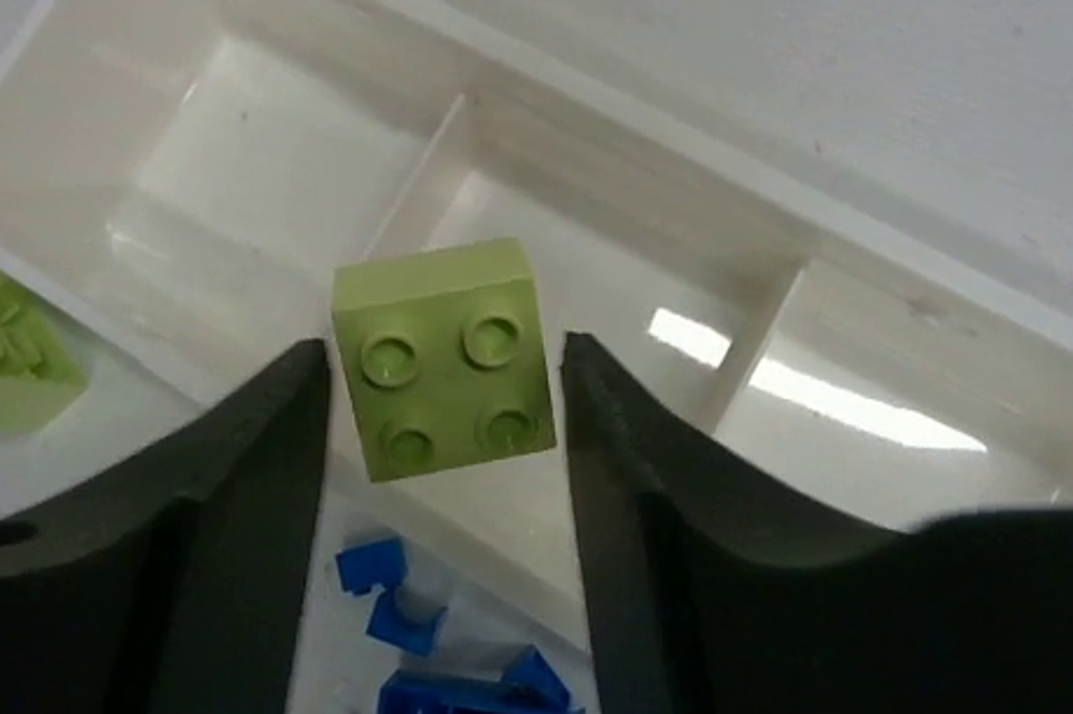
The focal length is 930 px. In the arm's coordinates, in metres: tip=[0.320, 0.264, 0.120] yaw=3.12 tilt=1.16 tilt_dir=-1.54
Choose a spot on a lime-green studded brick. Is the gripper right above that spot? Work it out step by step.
Lime-green studded brick: pixel (439, 325)
Spot straight below the gripper: (445, 356)
Gap right in the picture ~ 0.001 m
Gap up in the picture ~ 0.003 m
Picture right, in the arm's axes = (cos(yaw), sin(yaw)) = (cos(3.12), sin(3.12)) = (-1.000, 0.022)
Picture up, in the arm's axes = (-sin(yaw), cos(yaw)) = (-0.022, -1.000)
Move = gap right * picture right + gap up * picture up = 0.001 * (-1.000, 0.022) + 0.003 * (-0.022, -1.000) = (-0.001, -0.003) m
Target = tip + move = (0.320, 0.264) + (-0.001, -0.003) = (0.319, 0.261) m
Distance to move = sqrt((-0.001)**2 + (-0.003)**2) = 0.003 m
Lined up (within 0.02 m)? 0.003 < 0.02, so yes
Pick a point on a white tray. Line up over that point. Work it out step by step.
White tray: pixel (227, 113)
Spot straight below the gripper: (445, 356)
Gap right in the picture ~ -0.079 m
Gap up in the picture ~ 0.087 m
Picture right, in the arm's axes = (cos(yaw), sin(yaw)) = (cos(3.12), sin(3.12)) = (-1.000, 0.022)
Picture up, in the arm's axes = (-sin(yaw), cos(yaw)) = (-0.022, -1.000)
Move = gap right * picture right + gap up * picture up = -0.079 * (-1.000, 0.022) + 0.087 * (-0.022, -1.000) = (0.077, -0.089) m
Target = tip + move = (0.320, 0.264) + (0.077, -0.089) = (0.397, 0.175) m
Distance to move = sqrt(0.077**2 + (-0.089)**2) = 0.118 m
Lined up already (within 0.02 m)? 0.118 >= 0.02, so no
